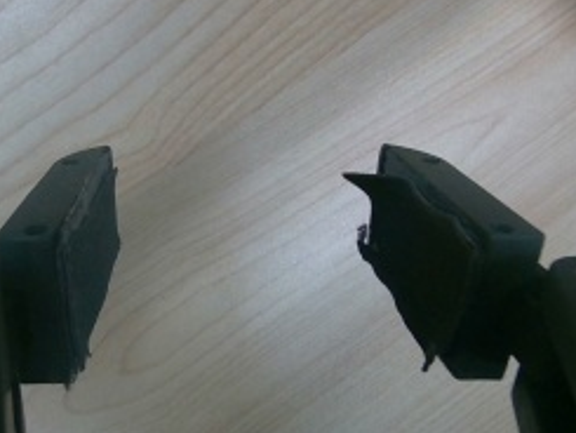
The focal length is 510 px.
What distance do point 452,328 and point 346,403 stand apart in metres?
0.103

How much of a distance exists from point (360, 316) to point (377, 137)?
61 millimetres

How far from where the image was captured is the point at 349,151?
0.579 ft

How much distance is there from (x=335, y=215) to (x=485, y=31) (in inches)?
3.28

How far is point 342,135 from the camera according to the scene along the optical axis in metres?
0.176

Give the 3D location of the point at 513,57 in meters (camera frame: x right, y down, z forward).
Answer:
(0.078, -0.056, 0.189)

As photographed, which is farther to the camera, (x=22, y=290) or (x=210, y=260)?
(x=210, y=260)

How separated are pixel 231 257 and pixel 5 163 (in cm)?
7.8

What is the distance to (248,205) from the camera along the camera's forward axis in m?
0.169

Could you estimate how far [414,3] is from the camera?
180 mm

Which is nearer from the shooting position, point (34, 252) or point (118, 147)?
point (34, 252)

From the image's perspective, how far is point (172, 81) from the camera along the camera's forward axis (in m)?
0.160

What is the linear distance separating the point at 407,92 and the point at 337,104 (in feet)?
0.083

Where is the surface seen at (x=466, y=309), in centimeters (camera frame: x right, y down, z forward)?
(2.7, 1.4, 8.5)

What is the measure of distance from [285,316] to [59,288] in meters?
0.106

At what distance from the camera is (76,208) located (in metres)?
0.084

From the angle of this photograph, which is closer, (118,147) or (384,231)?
(384,231)

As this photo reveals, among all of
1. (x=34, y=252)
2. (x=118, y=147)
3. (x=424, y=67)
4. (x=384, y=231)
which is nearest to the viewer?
(x=34, y=252)

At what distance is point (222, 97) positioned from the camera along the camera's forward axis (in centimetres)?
16.4

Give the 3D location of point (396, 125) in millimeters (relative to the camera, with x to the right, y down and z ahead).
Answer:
(36, -31, 180)

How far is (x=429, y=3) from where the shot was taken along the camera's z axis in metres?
0.181

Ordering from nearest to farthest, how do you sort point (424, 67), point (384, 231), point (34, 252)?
point (34, 252) < point (384, 231) < point (424, 67)

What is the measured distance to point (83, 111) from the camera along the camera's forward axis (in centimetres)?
15.4
